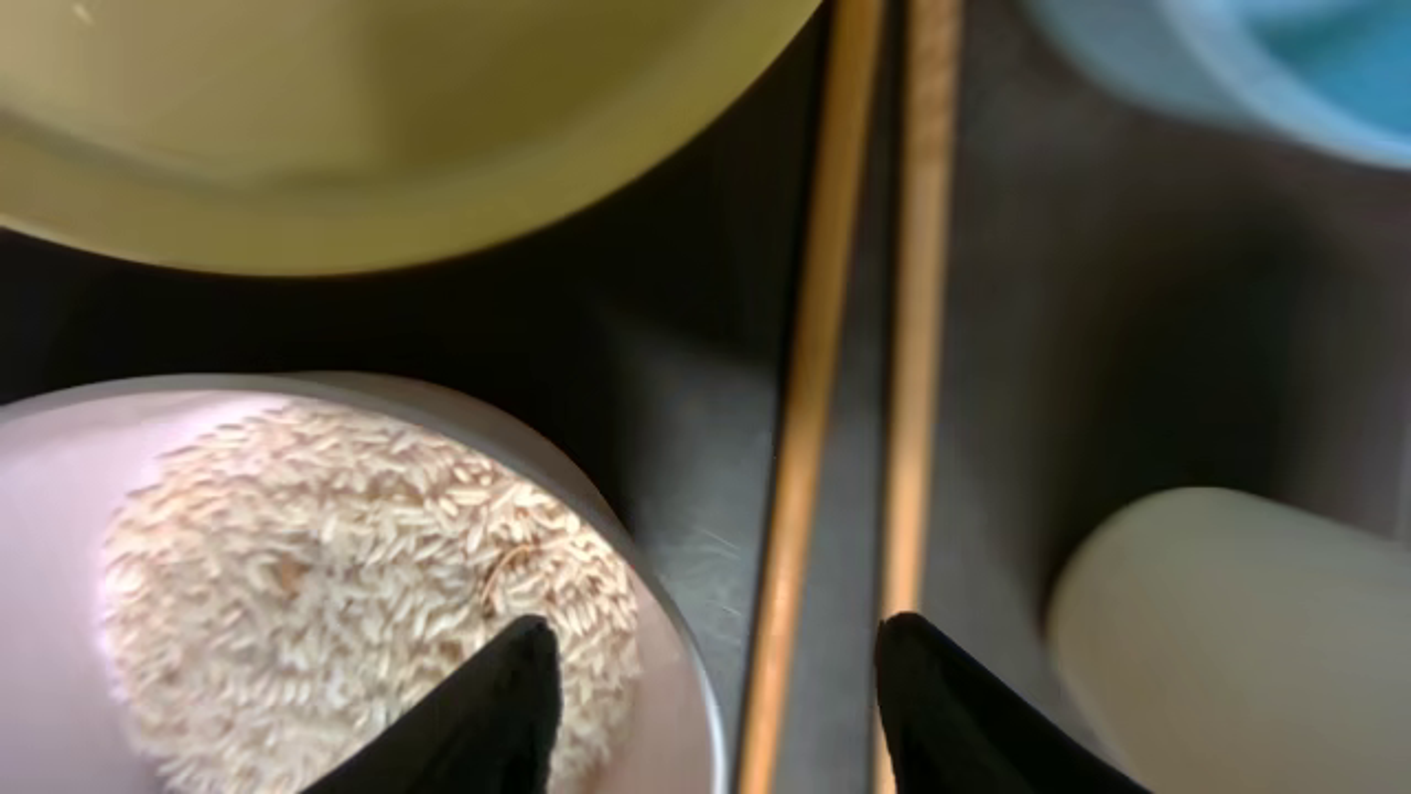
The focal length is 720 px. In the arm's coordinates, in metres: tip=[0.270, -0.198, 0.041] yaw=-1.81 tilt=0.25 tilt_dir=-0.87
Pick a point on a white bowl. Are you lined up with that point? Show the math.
White bowl: at (664, 642)
Going straight down, the gripper lands at: (671, 510)
Gap right in the picture ≈ -0.002 m
Gap up in the picture ≈ -0.021 m
Picture right, in the arm's axes = (cos(yaw), sin(yaw)) = (cos(-1.81), sin(-1.81)) = (-0.237, -0.972)
Picture up, in the arm's axes = (-sin(yaw), cos(yaw)) = (0.972, -0.237)
Move = gap right * picture right + gap up * picture up = -0.002 * (-0.237, -0.972) + (-0.021) * (0.972, -0.237) = (-0.020, 0.007) m
New position = tip + move = (0.270, -0.198) + (-0.020, 0.007) = (0.250, -0.191) m
Distance to move = sqrt((-0.020)^2 + 0.007^2) = 0.021 m
Lined up (within 0.02 m)? 0.021 >= 0.02, so no
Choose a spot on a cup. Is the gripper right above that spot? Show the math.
Cup: at (1235, 642)
Going straight down, the gripper lands at: (671, 510)
Gap right in the picture ≈ 0.085 m
Gap up in the picture ≈ -0.008 m
Picture right, in the arm's axes = (cos(yaw), sin(yaw)) = (cos(-1.81), sin(-1.81)) = (-0.237, -0.972)
Picture up, in the arm's axes = (-sin(yaw), cos(yaw)) = (0.972, -0.237)
Move = gap right * picture right + gap up * picture up = 0.085 * (-0.237, -0.972) + (-0.008) * (0.972, -0.237) = (-0.028, -0.081) m
New position = tip + move = (0.270, -0.198) + (-0.028, -0.081) = (0.242, -0.279) m
Distance to move = sqrt((-0.028)^2 + (-0.081)^2) = 0.086 m
Lined up (within 0.02 m)? 0.086 >= 0.02, so no
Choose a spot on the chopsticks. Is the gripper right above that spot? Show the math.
Chopsticks: at (821, 320)
Going straight down, the gripper lands at: (671, 510)
Gap right in the picture ≈ 0.027 m
Gap up in the picture ≈ 0.037 m
Picture right, in the arm's axes = (cos(yaw), sin(yaw)) = (cos(-1.81), sin(-1.81)) = (-0.237, -0.972)
Picture up, in the arm's axes = (-sin(yaw), cos(yaw)) = (0.972, -0.237)
Move = gap right * picture right + gap up * picture up = 0.027 * (-0.237, -0.972) + 0.037 * (0.972, -0.237) = (0.030, -0.035) m
New position = tip + move = (0.270, -0.198) + (0.030, -0.035) = (0.300, -0.233) m
Distance to move = sqrt(0.030^2 + (-0.035)^2) = 0.046 m
Lined up (within 0.02 m)? 0.046 >= 0.02, so no
